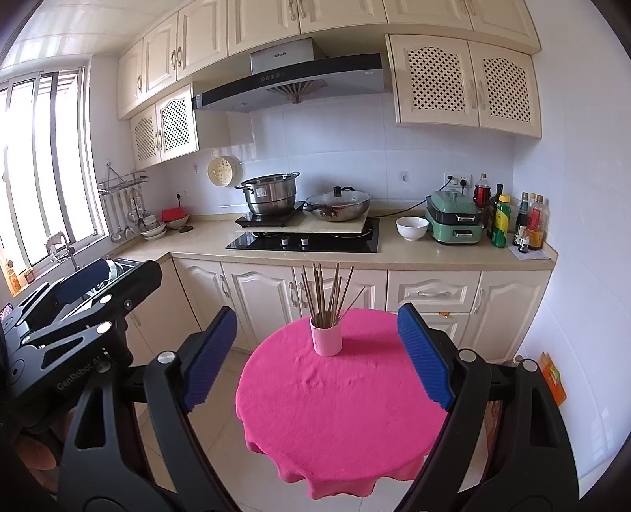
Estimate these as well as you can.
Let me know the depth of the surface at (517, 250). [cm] 83.3 centimetres
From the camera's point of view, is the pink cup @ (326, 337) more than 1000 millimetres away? no
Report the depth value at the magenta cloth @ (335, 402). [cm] 48.1 centimetres
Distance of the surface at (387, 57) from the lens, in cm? 95.5 centimetres
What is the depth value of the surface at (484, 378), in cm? 6.0 centimetres
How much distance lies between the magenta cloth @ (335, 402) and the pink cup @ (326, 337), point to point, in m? 0.175 metres
